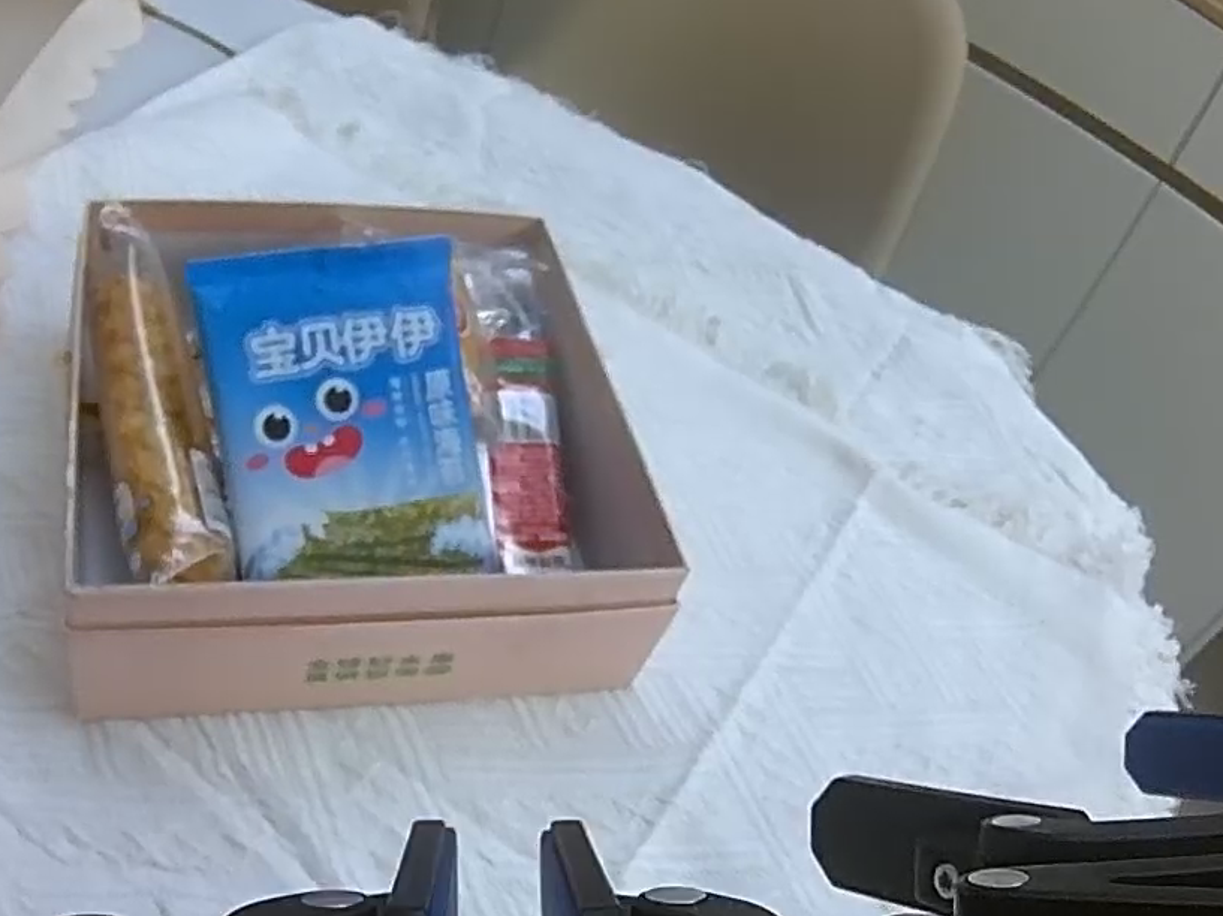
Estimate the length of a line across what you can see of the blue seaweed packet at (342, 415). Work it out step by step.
True size ≈ 8.5 cm
Opposite edges: (218, 434), (467, 397)
Size in pixels = √((467 − 218)² + (434 − 397)²) = 252 px
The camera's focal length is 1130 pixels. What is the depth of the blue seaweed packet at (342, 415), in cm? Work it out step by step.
Distance = focal length × true size ÷ size in pixels = 1130 × 8.5 ÷ 252 = 38.1 cm
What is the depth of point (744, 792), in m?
0.396
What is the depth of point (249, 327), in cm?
36.1
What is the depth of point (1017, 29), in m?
1.033
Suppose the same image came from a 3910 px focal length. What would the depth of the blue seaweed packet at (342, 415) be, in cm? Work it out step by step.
Distance = focal length × true size ÷ size in pixels = 3910 × 8.5 ÷ 252 = 131.9 cm
